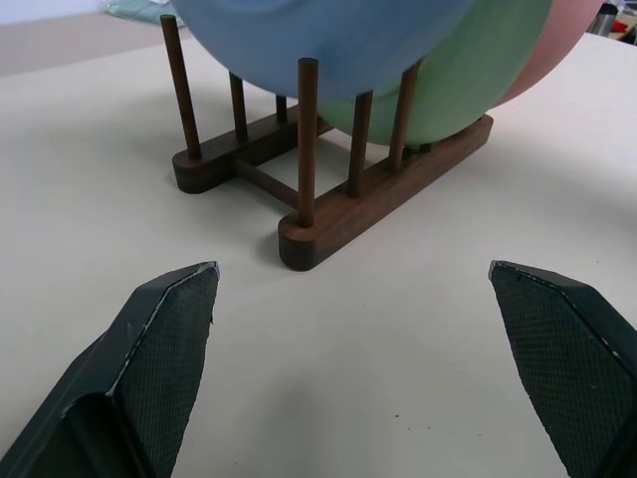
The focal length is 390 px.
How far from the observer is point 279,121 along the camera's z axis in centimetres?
28.9

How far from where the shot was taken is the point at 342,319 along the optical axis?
0.562 ft

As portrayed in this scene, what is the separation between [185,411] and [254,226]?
147mm

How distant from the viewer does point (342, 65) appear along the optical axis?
0.501 ft

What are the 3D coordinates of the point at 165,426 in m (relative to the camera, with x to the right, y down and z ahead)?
(-0.027, 0.033, 0.069)

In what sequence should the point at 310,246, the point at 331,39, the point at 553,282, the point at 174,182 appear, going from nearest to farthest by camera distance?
the point at 553,282, the point at 331,39, the point at 310,246, the point at 174,182

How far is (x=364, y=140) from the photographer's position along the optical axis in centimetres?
19.2

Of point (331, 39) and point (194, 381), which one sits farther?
point (331, 39)

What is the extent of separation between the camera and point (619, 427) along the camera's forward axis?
6.0cm

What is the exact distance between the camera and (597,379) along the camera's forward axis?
0.209ft

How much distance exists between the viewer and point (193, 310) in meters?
0.086

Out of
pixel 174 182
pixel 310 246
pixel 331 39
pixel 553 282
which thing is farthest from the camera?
pixel 174 182

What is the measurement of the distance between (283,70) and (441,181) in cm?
14.0

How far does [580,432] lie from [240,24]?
0.574 ft

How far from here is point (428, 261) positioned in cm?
20.2

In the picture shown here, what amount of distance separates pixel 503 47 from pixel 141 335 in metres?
0.191

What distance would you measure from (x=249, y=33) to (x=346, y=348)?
13.6 cm

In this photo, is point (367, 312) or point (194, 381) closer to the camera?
point (194, 381)

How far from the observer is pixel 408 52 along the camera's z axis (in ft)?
0.487

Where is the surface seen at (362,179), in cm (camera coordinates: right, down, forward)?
(2.5, -3.7, 22.9)

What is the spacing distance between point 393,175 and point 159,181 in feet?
0.484

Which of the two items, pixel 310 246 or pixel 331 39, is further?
pixel 310 246

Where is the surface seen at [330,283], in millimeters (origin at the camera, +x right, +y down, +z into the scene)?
(6, 19, 188)
